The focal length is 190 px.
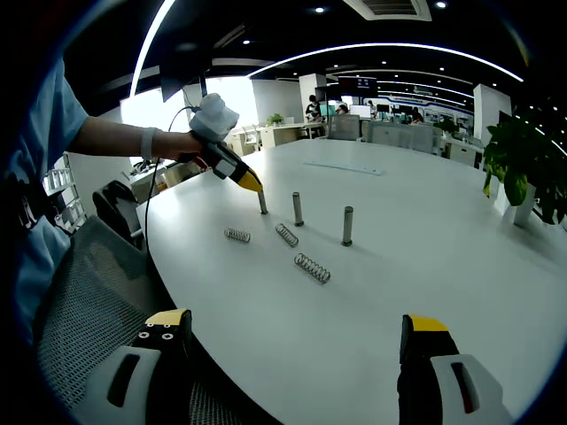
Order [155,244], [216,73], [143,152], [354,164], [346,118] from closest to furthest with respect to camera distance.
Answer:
[143,152] < [155,244] < [354,164] < [346,118] < [216,73]

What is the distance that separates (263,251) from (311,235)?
0.262 ft

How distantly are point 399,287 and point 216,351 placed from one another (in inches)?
8.47

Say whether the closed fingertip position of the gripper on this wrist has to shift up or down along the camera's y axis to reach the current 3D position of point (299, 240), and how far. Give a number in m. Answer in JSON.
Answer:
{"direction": "up", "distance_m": 0.039}

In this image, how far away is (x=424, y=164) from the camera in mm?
601

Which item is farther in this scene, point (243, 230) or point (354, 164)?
point (354, 164)

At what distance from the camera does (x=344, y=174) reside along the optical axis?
1.714ft

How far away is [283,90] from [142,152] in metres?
5.80

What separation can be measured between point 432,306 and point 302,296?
0.513 feet

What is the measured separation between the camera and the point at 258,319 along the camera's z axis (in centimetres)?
18.1

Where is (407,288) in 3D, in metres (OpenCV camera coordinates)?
(0.137, 0.075, 0.185)

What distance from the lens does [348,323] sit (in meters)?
0.17

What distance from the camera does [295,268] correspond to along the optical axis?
240mm

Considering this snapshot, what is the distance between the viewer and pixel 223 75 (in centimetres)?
331.7

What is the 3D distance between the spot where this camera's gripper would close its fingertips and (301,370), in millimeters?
67

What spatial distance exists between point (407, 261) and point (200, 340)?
27.5cm

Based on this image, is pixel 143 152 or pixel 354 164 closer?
pixel 143 152

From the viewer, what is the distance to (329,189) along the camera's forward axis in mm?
444

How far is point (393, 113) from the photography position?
3.94 metres

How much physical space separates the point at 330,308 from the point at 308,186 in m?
0.34

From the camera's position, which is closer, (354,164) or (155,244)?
(155,244)

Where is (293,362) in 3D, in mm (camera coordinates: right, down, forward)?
(2, 124, 137)

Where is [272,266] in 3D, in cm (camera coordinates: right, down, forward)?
(-2.6, 5.5, 24.9)

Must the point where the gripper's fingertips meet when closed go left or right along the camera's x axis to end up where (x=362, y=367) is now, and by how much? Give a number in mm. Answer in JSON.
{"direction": "right", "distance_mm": 59}

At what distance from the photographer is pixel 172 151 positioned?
251 millimetres

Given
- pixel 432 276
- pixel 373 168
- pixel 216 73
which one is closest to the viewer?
pixel 432 276

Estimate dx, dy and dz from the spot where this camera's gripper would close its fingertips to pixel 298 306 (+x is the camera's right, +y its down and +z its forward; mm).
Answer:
(3, 27, 66)
